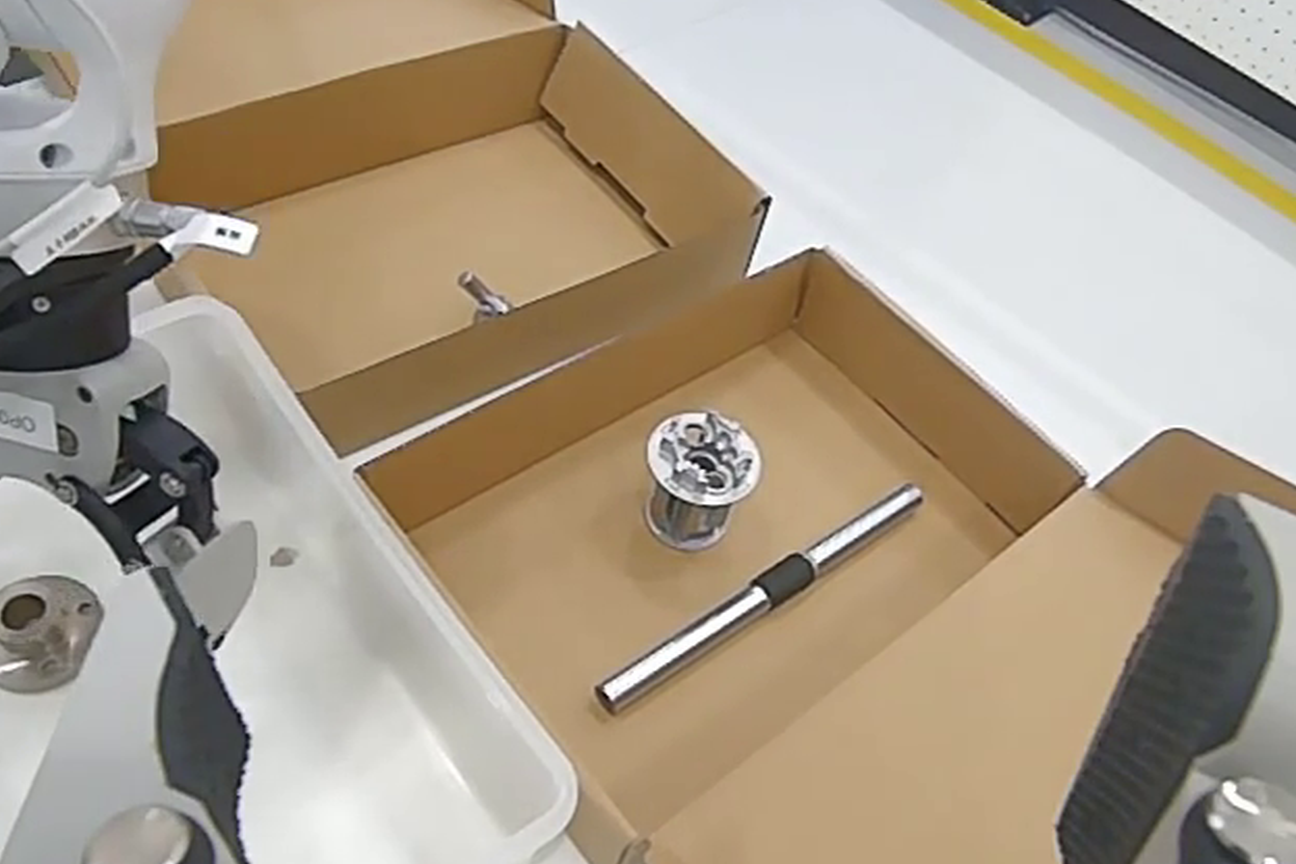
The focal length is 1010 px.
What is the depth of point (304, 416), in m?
0.426
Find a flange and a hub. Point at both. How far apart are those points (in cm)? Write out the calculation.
Flange: at (28, 632), depth ≈ 42.1 cm
Hub: at (690, 474), depth ≈ 51.4 cm
Difference across the image ≈ 28.5 cm
Depth difference = 51.4 - 42.1 = 9.3 cm
Total distance = sqrt(difference across the image^2 + depth difference^2) = sqrt(28.5^2 + 9.3^2) = 30.0 cm
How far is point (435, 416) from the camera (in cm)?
55.4
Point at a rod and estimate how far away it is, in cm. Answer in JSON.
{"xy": [763, 597], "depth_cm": 50.1}
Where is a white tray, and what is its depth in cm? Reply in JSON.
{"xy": [399, 700], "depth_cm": 44.5}
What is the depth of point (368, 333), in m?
0.562
